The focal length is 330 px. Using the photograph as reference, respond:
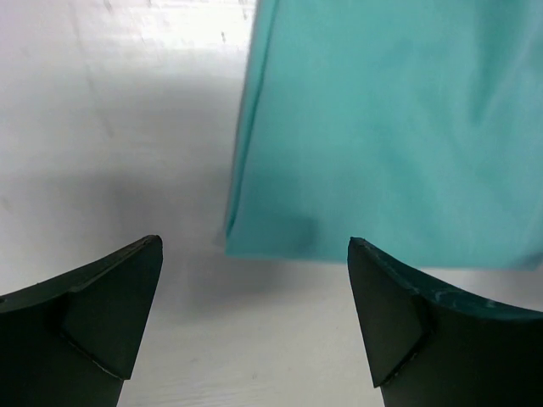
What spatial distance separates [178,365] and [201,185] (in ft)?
0.42

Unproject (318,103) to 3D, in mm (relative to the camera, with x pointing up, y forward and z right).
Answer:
(56, 179, 29)

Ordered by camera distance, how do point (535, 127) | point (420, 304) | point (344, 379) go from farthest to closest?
point (344, 379) → point (535, 127) → point (420, 304)

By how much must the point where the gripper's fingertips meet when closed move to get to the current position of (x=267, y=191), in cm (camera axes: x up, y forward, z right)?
(2.6, 4.2, 0.7)

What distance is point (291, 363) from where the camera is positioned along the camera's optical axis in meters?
0.25

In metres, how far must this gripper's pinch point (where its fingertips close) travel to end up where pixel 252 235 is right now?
0.05

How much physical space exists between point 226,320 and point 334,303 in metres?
0.08

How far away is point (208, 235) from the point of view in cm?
19.4

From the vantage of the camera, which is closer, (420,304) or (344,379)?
(420,304)

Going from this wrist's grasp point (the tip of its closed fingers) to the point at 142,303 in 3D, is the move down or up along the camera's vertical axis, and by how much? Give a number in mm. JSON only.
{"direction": "down", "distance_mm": 20}

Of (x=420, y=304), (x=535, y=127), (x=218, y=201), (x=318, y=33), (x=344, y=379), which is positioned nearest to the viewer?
(x=420, y=304)

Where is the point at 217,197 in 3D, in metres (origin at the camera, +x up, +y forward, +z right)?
(0.005, 0.187, -0.027)

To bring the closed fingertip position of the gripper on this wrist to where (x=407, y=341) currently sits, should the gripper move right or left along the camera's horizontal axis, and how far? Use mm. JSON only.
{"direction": "right", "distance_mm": 42}

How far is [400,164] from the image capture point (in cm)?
20.3

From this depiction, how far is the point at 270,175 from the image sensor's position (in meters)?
0.19

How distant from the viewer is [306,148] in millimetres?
187

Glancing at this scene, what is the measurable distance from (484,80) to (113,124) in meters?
0.21

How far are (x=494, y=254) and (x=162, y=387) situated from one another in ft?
0.86

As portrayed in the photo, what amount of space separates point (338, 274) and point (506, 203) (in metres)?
0.13

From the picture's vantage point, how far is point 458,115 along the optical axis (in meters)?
0.20

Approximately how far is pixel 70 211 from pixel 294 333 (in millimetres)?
164

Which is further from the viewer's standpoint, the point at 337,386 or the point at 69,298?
the point at 337,386

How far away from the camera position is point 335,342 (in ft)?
0.81

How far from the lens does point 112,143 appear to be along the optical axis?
165 mm

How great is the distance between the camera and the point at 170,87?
0.16 meters

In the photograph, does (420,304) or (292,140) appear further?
(292,140)

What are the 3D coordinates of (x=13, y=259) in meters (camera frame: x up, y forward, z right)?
(-0.028, 0.176, -0.134)
